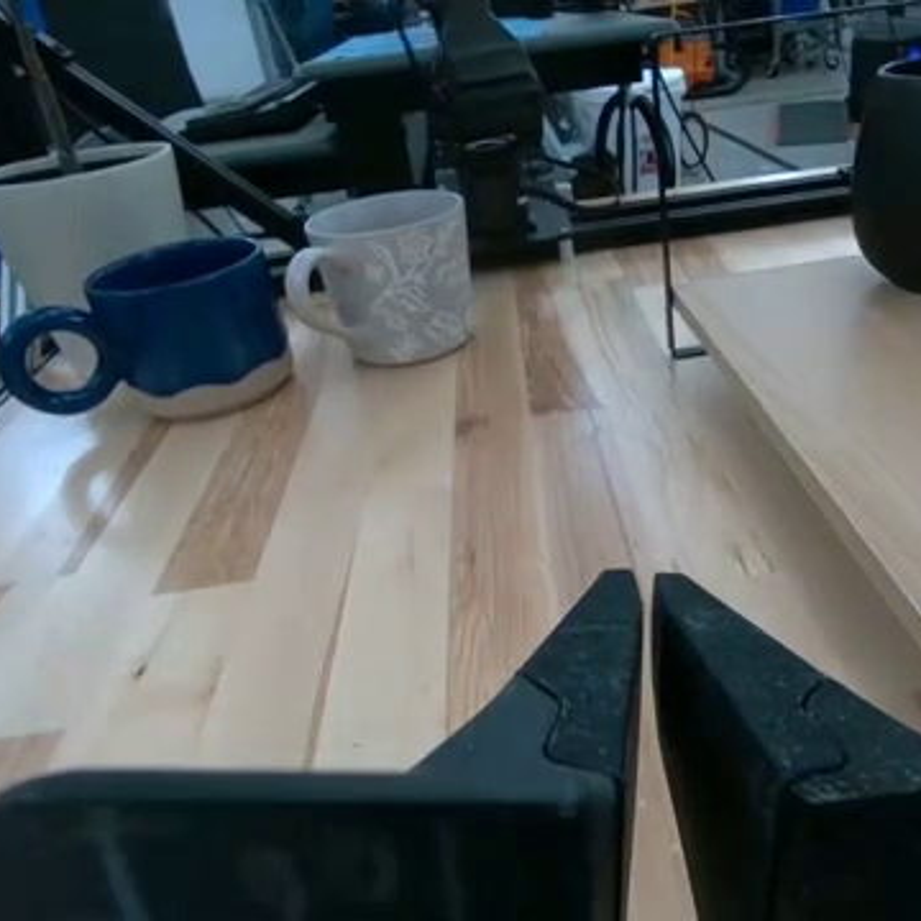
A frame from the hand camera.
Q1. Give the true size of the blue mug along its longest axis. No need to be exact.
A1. 17 cm

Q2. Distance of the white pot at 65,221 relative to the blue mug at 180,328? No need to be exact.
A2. 13 cm

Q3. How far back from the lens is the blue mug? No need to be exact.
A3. 51 cm

